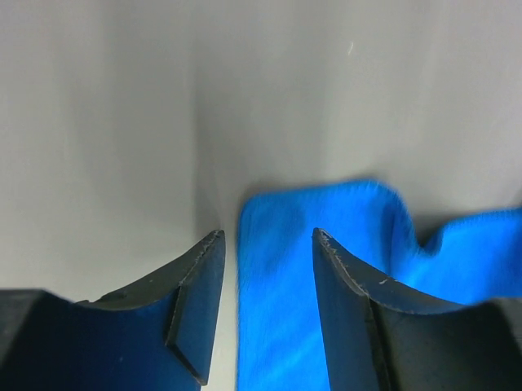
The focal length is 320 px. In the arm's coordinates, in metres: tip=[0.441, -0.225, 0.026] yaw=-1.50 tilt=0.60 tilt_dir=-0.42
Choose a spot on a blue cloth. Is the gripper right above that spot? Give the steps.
Blue cloth: pixel (470, 264)
Where the gripper would land: (263, 231)
Gap right in the picture ≈ 0.136 m
Gap up in the picture ≈ -0.044 m
Picture right, in the arm's axes = (cos(yaw), sin(yaw)) = (cos(-1.50), sin(-1.50)) = (0.071, -0.997)
Picture up, in the arm's axes = (-sin(yaw), cos(yaw)) = (0.997, 0.071)
Move = gap right · picture right + gap up · picture up = 0.136 · (0.071, -0.997) + (-0.044) · (0.997, 0.071) = (-0.034, -0.139) m
New position = tip + move = (0.441, -0.225) + (-0.034, -0.139) = (0.407, -0.364) m
Distance to move = √((-0.034)² + (-0.139)²) = 0.143 m
Lined up (within 0.02 m)? 0.143 ≥ 0.02, so no
